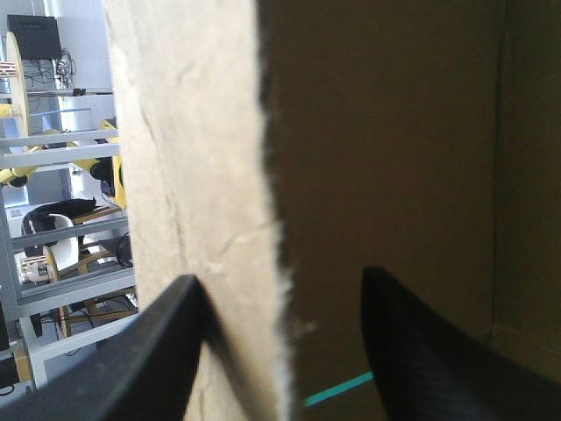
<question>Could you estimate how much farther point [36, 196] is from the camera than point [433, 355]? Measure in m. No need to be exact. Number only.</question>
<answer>3.18</answer>
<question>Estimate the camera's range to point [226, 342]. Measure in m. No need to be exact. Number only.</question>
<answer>0.11</answer>
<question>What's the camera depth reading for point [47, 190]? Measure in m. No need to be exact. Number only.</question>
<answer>3.30</answer>
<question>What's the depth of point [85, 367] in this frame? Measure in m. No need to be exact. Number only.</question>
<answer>0.07</answer>
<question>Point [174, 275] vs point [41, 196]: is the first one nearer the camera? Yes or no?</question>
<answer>Yes.</answer>
